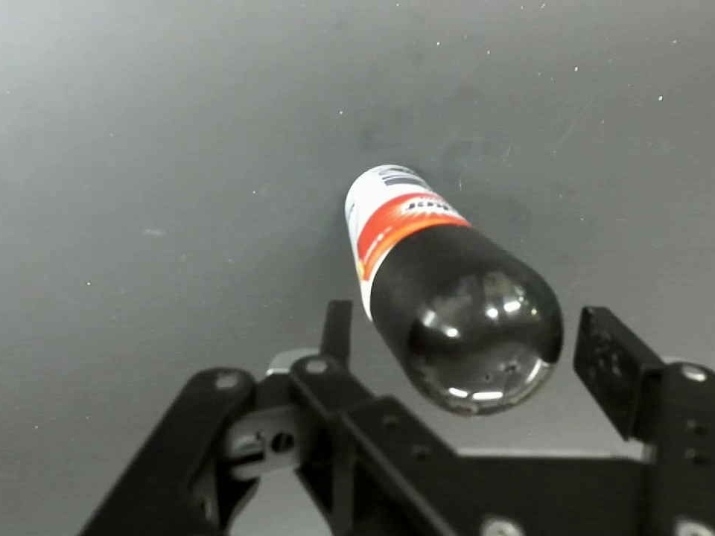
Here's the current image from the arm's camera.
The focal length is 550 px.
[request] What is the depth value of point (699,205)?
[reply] 34.8 centimeters
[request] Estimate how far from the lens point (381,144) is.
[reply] 31.9 centimeters
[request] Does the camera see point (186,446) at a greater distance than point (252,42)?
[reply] No
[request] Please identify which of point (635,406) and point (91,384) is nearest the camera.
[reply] Point (635,406)
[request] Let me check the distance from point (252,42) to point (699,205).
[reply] 29.3 centimeters
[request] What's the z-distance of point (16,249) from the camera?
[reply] 32.5 centimeters
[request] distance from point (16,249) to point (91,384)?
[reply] 9.7 centimeters
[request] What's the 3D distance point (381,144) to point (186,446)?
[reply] 25.2 centimeters
